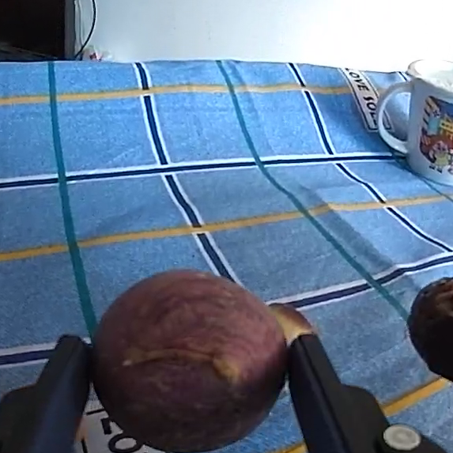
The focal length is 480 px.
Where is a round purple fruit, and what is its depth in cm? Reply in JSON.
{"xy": [190, 371], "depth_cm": 9.8}
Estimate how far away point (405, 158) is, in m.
0.436
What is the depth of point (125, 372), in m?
0.102
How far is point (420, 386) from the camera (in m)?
0.195
